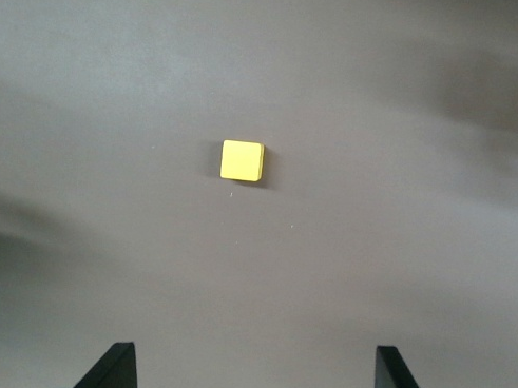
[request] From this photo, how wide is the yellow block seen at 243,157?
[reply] I'd estimate 5.2 centimetres.
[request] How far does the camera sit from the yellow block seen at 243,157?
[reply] Close to 53.3 centimetres.
